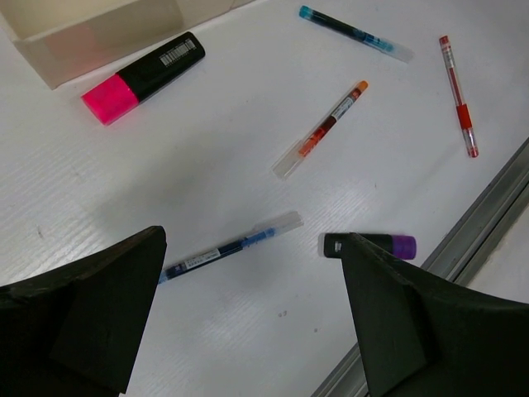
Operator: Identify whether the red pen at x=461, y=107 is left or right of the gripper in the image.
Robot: right
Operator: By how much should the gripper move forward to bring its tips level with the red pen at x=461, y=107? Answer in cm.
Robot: 25.5
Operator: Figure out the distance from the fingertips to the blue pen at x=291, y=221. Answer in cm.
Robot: 16.4
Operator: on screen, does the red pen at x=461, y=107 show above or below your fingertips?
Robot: above
